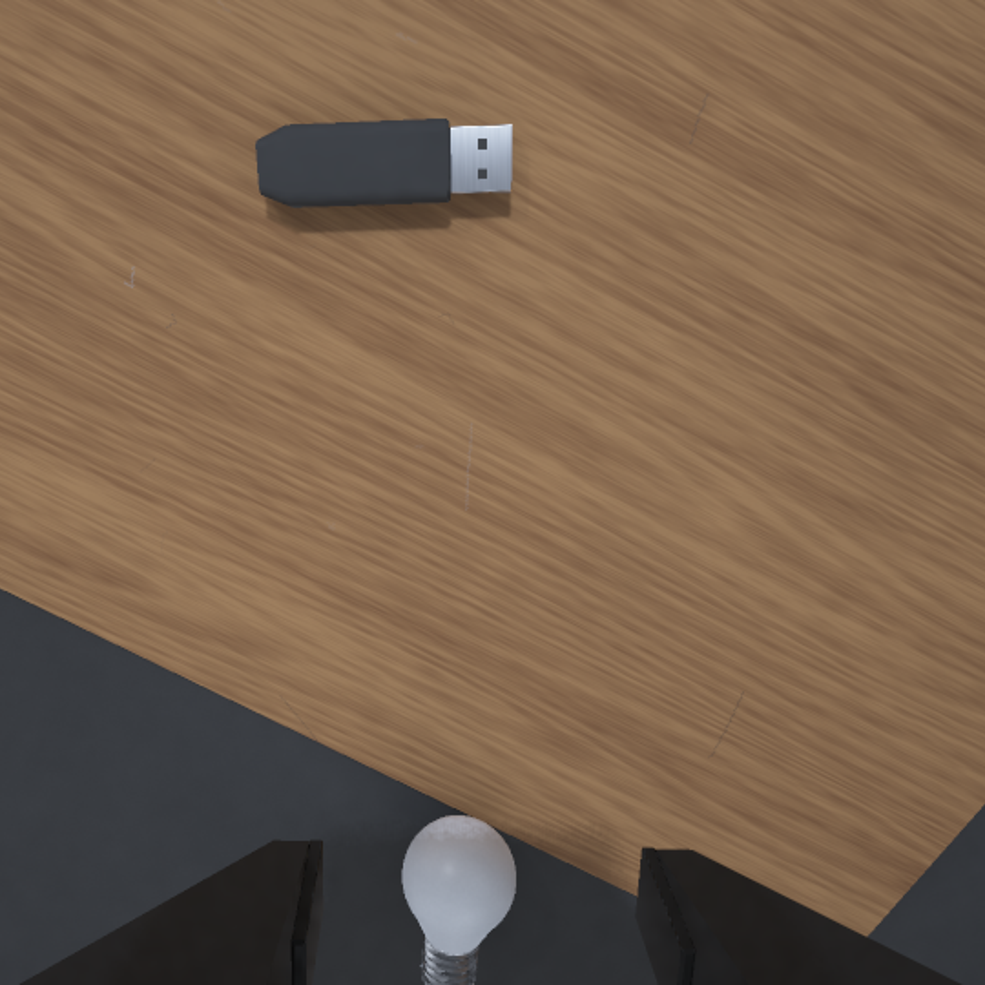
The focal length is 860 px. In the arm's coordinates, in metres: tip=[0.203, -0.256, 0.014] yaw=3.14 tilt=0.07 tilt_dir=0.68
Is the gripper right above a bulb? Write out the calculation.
Bulb: pixel (456, 892)
Where the gripper would land: (476, 611)
Gap right in the image ≈ -0.002 m
Gap up in the image ≈ -0.057 m
Image right, in the arm's axes = (cos(yaw), sin(yaw)) = (cos(3.14), sin(3.14)) = (-1.000, 0.002)
Image up, in the arm's axes = (-sin(yaw), cos(yaw)) = (-0.002, -1.000)
Move = gap right × image right + gap up × image up = -0.002 × (-1.000, 0.002) + (-0.057) × (-0.002, -1.000) = (0.002, 0.057) m
Goal = tip + move = (0.203, -0.256) + (0.002, 0.057) = (0.205, -0.199) m
Length of the move = √(0.002² + 0.057²) = 0.057 m
Lined up (within 0.02 m)? 0.057 ≥ 0.02, so no
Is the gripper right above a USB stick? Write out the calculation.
USB stick: pixel (382, 163)
Where the gripper would land: (476, 611)
Gap right in the image ≈ -0.021 m
Gap up in the image ≈ 0.097 m
Image right, in the arm's axes = (cos(yaw), sin(yaw)) = (cos(3.14), sin(3.14)) = (-1.000, 0.002)
Image up, in the arm's axes = (-sin(yaw), cos(yaw)) = (-0.002, -1.000)
Move = gap right × image right + gap up × image up = -0.021 × (-1.000, 0.002) + 0.097 × (-0.002, -1.000) = (0.021, -0.097) m
Goal = tip + move = (0.203, -0.256) + (0.021, -0.097) = (0.224, -0.353) m
Length of the move = √(0.021² + (-0.097)²) = 0.099 m
Lined up (within 0.02 m)? 0.099 ≥ 0.02, so no
